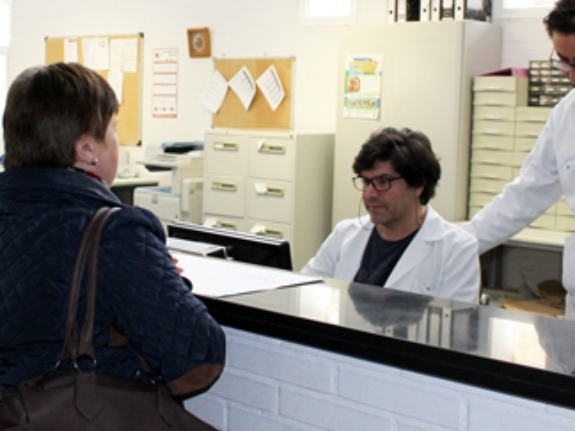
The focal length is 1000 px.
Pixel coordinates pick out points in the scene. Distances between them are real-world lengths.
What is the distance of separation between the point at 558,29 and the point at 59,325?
71.8 inches

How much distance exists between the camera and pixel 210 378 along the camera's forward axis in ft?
5.28

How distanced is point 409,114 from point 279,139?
88cm

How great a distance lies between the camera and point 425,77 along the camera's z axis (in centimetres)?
588

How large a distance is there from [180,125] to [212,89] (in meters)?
0.56

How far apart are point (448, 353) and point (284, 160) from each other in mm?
4818

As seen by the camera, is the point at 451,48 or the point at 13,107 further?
the point at 451,48

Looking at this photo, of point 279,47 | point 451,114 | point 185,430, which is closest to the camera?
point 185,430

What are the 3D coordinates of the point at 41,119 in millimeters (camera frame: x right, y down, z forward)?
(-407, -158, 1634)

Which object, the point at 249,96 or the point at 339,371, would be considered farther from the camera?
the point at 249,96

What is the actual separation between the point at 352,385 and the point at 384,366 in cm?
9

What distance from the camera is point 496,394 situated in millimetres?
1546

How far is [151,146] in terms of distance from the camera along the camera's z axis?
782 centimetres

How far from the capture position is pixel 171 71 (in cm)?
826

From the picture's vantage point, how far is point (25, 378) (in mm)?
1617

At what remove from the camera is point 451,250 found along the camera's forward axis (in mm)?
2971

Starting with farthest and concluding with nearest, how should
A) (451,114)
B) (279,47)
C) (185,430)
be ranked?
(279,47), (451,114), (185,430)

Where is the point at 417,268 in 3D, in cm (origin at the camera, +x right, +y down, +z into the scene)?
(37, 15, 295)

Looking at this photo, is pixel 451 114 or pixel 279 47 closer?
pixel 451 114

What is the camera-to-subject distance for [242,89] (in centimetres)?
765

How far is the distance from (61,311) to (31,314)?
0.05 m

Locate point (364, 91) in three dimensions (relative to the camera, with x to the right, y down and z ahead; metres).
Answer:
(0.47, -0.76, 6.19)

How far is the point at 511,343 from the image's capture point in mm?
1618
